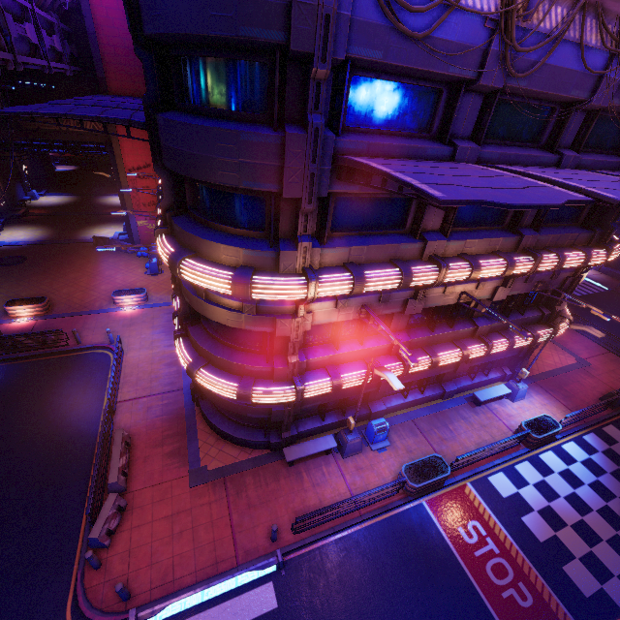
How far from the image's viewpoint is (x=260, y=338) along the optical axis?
11.9 meters

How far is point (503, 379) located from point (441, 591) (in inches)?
514

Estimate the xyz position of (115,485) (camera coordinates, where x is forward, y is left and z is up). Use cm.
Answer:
(1216, 762, -689)

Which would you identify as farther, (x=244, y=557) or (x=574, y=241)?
(x=574, y=241)

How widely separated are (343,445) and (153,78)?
609 inches

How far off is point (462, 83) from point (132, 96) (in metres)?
25.6

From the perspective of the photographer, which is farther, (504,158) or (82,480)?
(82,480)

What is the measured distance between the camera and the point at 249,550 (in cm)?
1134

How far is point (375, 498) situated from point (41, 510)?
13.1 metres

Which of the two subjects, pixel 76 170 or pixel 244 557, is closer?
pixel 244 557

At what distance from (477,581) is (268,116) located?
16.9 m

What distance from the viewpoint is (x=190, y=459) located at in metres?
13.9

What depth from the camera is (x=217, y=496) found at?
12758 millimetres

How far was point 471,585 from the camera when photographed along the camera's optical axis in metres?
11.3

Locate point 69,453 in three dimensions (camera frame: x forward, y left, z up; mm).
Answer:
(13781, 10702, -6395)

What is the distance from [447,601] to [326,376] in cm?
874

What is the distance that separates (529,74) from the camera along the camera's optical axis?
328 inches

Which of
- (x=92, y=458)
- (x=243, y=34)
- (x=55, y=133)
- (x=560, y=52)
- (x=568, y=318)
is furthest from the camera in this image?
(x=55, y=133)

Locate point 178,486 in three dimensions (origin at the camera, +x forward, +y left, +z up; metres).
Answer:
(12.91, 5.47, -7.37)

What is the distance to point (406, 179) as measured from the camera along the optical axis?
5.81 meters

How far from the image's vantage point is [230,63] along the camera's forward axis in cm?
737

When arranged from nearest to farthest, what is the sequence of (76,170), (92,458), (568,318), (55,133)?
1. (92,458)
2. (568,318)
3. (55,133)
4. (76,170)

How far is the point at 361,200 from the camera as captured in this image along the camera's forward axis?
10.0 metres
